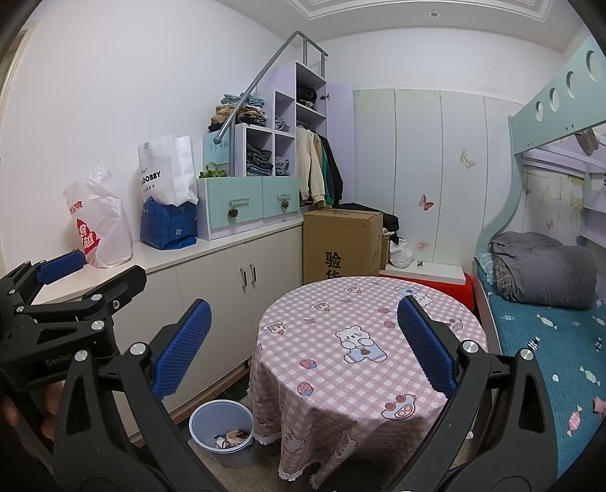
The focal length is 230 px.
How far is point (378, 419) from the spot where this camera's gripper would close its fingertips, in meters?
0.300

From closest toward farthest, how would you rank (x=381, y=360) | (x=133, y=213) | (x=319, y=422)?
(x=319, y=422), (x=381, y=360), (x=133, y=213)

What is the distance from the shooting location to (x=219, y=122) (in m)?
1.227

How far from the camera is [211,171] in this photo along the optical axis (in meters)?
1.199

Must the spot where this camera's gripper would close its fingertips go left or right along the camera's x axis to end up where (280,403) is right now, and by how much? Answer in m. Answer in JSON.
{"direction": "left", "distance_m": 0.048}

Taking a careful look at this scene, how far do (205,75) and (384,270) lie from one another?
1898 mm

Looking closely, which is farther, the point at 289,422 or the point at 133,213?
the point at 133,213

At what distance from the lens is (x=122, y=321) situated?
1.888 ft

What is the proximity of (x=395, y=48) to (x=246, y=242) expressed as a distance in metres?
2.090

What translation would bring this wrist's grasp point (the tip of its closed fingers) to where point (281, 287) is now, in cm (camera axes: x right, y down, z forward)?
(-13.9, 29.7, 127.2)

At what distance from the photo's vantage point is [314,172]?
1.596 meters

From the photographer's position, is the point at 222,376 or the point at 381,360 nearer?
the point at 381,360

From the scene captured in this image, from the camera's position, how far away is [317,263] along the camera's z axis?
149.7 centimetres

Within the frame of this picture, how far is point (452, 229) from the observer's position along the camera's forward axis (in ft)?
5.354

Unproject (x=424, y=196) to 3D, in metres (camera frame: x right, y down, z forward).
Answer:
(0.972, -0.300, 1.710)

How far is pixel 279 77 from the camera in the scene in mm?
1494

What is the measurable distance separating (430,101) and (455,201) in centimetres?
86.0

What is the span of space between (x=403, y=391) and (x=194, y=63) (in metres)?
1.829

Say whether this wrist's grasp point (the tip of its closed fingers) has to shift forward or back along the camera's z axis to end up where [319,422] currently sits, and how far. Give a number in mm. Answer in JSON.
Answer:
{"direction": "forward", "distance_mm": 169}

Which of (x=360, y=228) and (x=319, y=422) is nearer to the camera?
(x=319, y=422)

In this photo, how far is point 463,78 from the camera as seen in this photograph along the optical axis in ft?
4.215

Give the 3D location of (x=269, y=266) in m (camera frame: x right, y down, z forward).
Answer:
(-0.196, 0.184, 1.274)

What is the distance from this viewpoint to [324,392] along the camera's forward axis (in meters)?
0.325

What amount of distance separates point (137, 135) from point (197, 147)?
0.413 meters

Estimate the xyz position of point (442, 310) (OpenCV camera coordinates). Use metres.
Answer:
(0.381, 0.213, 0.538)

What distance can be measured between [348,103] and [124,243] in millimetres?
1924

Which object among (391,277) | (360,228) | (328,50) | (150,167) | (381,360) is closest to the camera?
(381,360)
